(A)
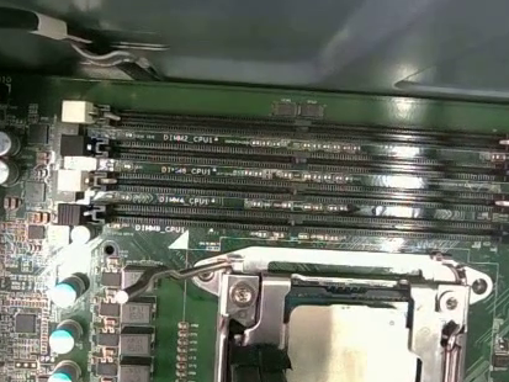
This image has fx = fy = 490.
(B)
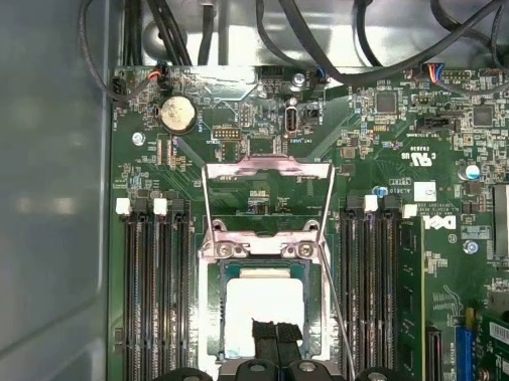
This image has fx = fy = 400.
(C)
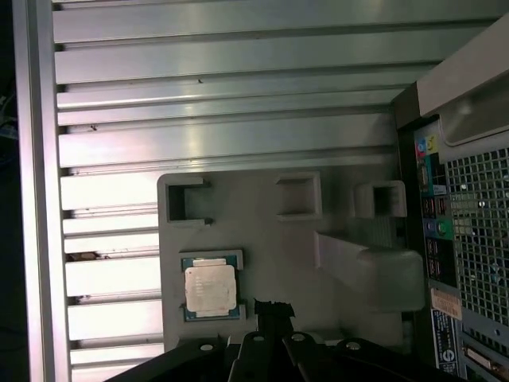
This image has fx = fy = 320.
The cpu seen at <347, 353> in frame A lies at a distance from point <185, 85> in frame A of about 10.3 centimeters.
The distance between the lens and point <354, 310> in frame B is 23.1 centimeters.
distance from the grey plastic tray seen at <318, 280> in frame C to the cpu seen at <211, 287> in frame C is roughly 9.7 centimeters
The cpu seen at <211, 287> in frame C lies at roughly 27.0 centimeters from the camera.
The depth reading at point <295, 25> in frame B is 18.2 centimeters.
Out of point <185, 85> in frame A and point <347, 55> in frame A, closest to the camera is point <347, 55> in frame A.
